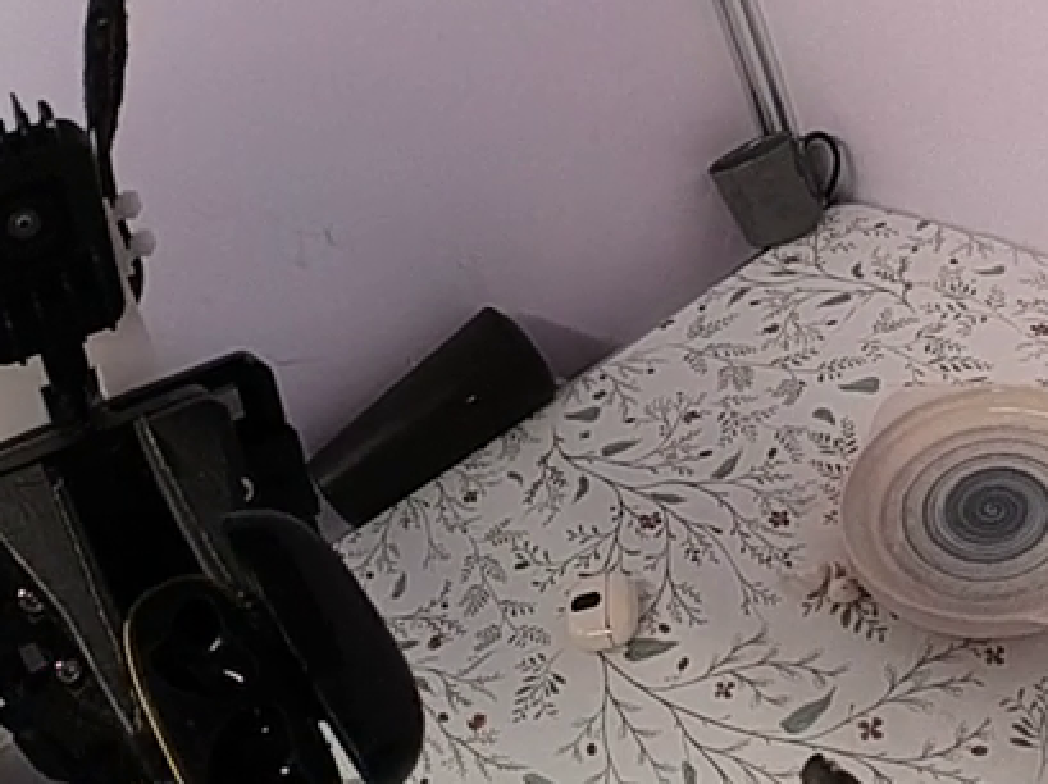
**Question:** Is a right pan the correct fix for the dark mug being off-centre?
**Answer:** Yes

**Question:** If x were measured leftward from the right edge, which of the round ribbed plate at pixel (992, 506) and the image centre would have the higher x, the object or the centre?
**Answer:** The centre

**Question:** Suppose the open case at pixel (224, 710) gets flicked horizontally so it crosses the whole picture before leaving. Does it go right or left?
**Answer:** Right

